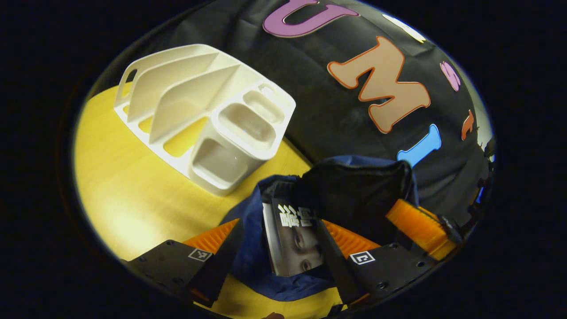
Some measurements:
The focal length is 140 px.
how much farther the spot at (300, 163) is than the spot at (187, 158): 34 cm
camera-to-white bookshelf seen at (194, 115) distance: 27 cm
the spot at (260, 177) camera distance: 33 cm
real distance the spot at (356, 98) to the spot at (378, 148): 24 cm
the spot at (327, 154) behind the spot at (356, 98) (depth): 18 cm
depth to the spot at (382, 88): 30 cm
